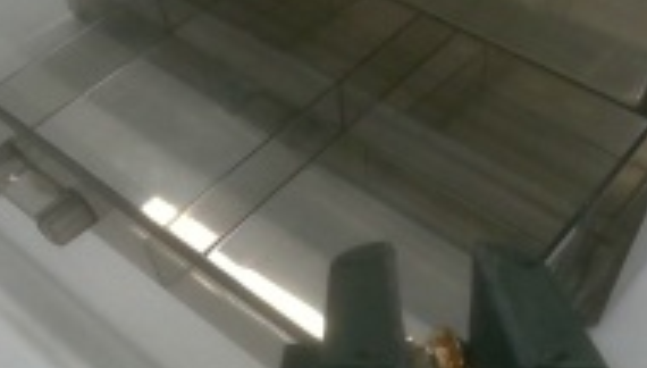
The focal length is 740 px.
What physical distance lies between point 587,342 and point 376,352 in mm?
22

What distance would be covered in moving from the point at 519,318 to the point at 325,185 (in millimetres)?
166

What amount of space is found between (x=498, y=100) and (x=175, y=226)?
122 millimetres

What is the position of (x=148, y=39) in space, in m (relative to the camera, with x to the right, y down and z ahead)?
(-0.063, -0.052, 0.280)

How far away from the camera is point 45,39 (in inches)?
12.03

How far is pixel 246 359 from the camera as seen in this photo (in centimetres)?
19.9

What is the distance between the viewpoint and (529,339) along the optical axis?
0.249 ft

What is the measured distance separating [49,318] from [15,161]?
0.168 ft

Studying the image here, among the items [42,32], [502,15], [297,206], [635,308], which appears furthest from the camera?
[42,32]

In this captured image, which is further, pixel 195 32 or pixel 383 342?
pixel 195 32

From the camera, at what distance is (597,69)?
0.156 meters

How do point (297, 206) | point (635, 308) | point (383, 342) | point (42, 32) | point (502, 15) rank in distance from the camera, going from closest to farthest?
point (383, 342), point (502, 15), point (635, 308), point (297, 206), point (42, 32)

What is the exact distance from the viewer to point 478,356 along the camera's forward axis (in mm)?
90

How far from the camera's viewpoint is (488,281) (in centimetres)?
9.0

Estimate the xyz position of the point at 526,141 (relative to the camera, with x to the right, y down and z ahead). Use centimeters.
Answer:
(7.0, -1.4, 25.3)

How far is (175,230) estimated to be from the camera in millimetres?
232

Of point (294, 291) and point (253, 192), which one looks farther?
point (253, 192)

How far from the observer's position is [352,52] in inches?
11.52

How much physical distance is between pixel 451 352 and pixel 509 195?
148 mm

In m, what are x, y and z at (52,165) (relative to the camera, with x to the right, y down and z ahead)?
(-0.062, -0.004, 0.174)

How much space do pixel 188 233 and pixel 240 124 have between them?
5.2 centimetres

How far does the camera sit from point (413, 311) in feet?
0.682

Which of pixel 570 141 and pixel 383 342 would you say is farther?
pixel 570 141
